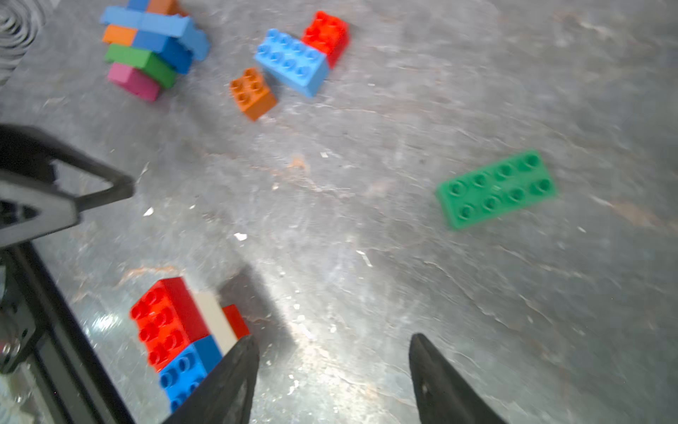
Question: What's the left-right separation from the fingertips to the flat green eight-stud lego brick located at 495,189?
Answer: Right: 4.2 in

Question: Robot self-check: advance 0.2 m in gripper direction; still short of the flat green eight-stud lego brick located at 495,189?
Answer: No

